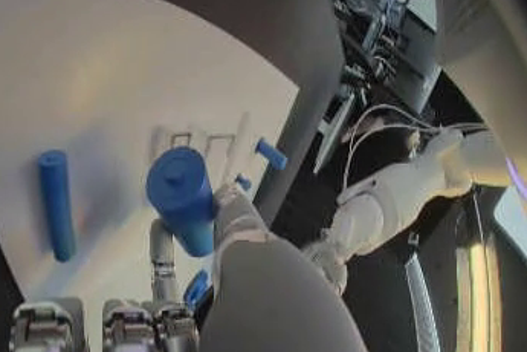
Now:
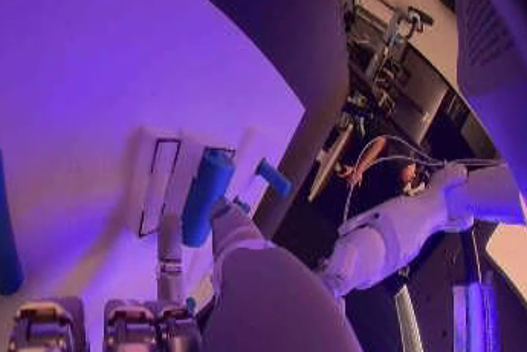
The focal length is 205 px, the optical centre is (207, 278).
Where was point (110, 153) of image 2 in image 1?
[138, 148]
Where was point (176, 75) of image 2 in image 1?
[184, 83]
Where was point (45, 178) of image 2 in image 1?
[92, 170]
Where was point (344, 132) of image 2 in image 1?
[346, 101]
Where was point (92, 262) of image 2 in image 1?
[124, 235]
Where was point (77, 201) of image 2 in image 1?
[114, 186]
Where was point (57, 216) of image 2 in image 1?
[100, 199]
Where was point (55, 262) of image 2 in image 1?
[97, 236]
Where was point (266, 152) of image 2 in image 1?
[263, 132]
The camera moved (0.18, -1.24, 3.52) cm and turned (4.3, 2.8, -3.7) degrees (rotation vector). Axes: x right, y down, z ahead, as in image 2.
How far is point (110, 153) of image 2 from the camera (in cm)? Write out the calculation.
Same point in image 1: (138, 148)
Lens distortion: too large to triangulate
Estimated depth ≈ 9.3 cm
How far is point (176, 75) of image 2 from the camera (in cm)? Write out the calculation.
Same point in image 1: (184, 83)
Lens distortion: too large to triangulate
Estimated depth ≈ 9.2 cm
